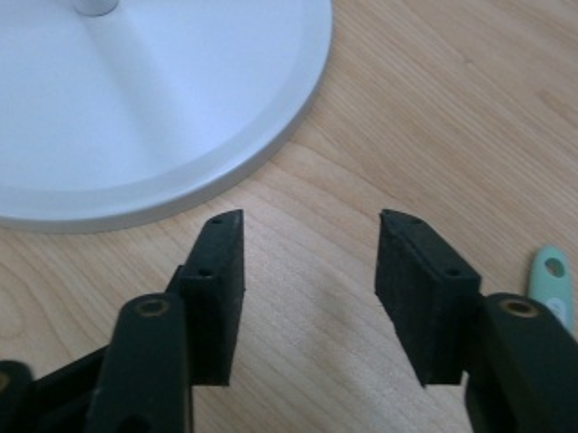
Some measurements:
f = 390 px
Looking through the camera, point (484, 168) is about 167 mm away.
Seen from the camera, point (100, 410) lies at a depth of 48 mm.
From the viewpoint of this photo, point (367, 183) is 160 mm away.
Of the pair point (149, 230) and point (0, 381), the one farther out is point (149, 230).
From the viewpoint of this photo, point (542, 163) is 170 mm away.
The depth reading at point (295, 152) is 163 mm.
